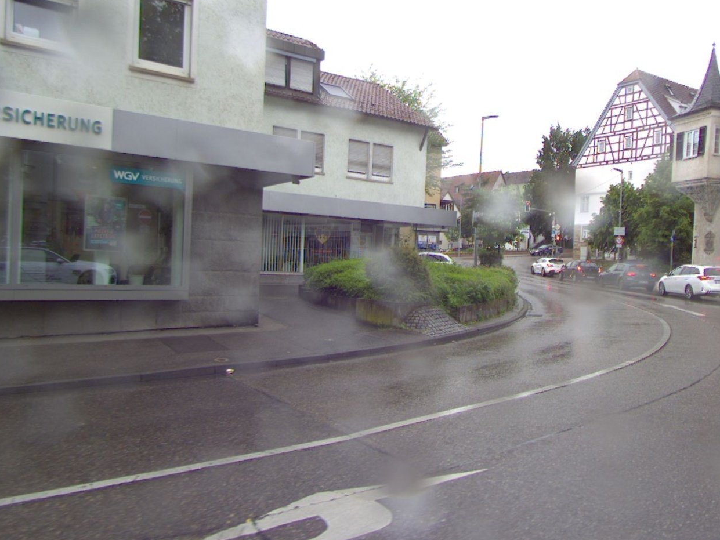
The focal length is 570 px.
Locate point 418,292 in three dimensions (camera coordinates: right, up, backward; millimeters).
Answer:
(1355, -491, -13129)

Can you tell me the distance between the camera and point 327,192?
73.1 ft

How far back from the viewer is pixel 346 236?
2933 centimetres

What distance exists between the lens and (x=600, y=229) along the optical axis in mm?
51001

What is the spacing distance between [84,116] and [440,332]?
7550 mm

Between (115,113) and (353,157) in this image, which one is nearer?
(115,113)

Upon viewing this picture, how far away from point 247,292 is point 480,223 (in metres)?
13.9

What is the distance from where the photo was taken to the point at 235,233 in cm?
1098

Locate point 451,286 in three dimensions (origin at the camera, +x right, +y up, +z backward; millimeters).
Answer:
(2384, -401, -14931)

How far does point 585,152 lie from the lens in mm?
62238

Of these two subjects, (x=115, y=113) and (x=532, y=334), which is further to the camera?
(x=532, y=334)

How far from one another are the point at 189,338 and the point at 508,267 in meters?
13.4

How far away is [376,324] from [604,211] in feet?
148

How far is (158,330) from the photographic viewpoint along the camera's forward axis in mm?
10075

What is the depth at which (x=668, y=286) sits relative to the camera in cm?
2619

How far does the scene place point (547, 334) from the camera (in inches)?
482

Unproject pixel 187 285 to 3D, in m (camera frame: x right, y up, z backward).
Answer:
(-3.18, -0.26, -10.54)

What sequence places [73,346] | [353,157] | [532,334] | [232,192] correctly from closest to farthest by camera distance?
[73,346] → [232,192] → [532,334] → [353,157]

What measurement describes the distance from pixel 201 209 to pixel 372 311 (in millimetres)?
4276

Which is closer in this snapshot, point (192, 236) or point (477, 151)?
point (192, 236)

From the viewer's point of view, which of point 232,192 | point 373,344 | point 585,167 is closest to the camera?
point 373,344

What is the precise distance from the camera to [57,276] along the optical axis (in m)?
10.1

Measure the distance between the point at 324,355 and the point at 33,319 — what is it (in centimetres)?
473
